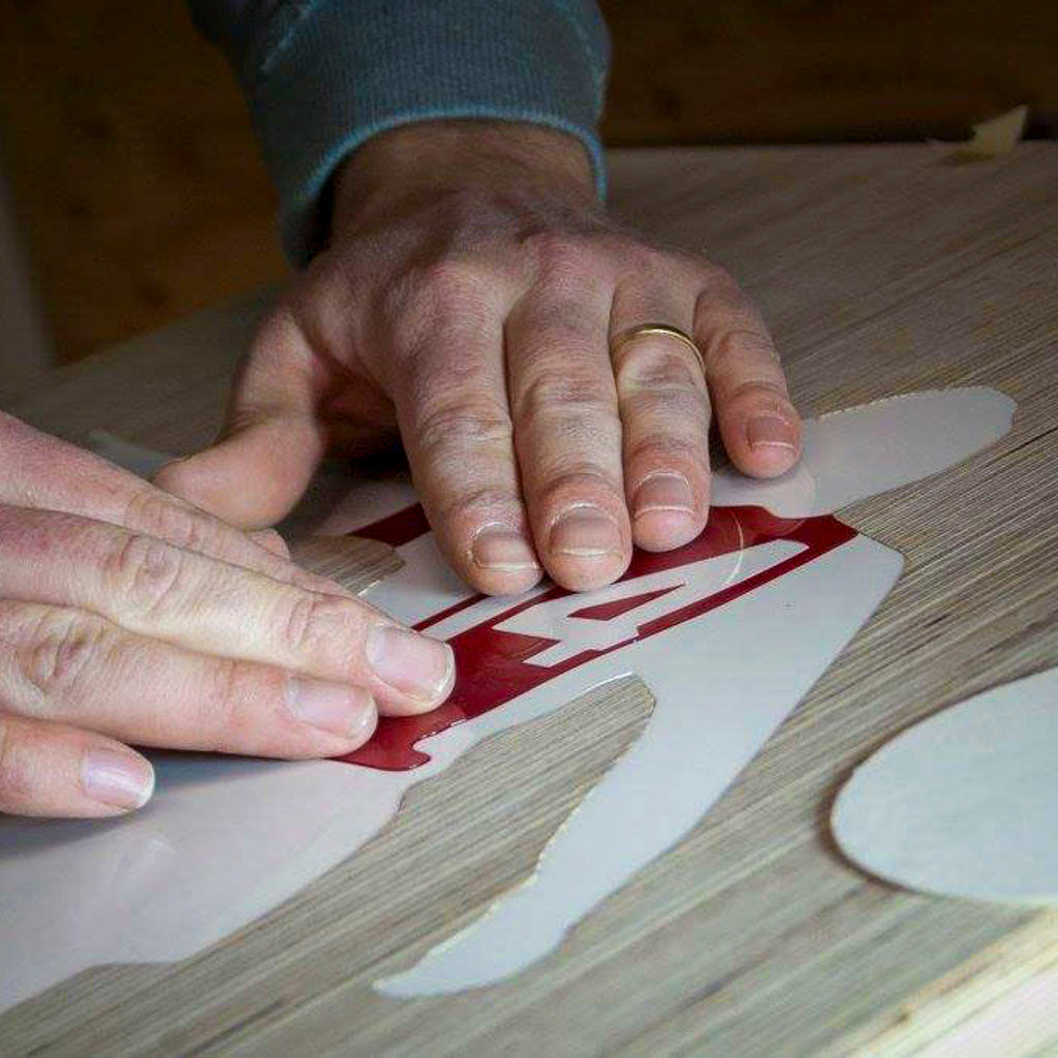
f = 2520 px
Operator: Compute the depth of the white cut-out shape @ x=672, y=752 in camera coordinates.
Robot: 52.4 centimetres
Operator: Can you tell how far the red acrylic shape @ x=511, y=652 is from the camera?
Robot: 58.1 centimetres
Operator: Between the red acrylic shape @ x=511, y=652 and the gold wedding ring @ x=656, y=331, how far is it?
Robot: 12.0 centimetres
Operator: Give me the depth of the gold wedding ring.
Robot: 66.1 centimetres
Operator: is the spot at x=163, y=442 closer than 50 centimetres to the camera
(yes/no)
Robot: No
